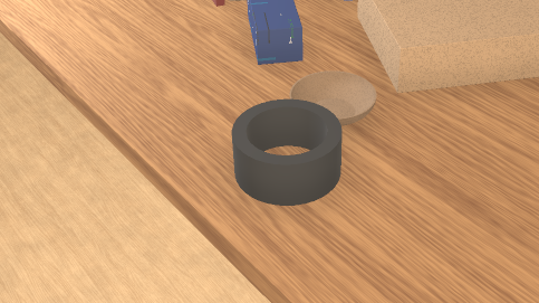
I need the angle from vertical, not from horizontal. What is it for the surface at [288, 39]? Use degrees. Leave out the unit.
0
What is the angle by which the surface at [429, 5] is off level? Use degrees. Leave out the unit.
0
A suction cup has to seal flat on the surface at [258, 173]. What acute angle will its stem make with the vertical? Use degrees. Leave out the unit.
90
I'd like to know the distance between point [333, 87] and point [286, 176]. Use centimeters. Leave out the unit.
18.8
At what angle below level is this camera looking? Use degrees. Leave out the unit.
38
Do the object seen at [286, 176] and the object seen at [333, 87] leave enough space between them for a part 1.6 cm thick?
No.
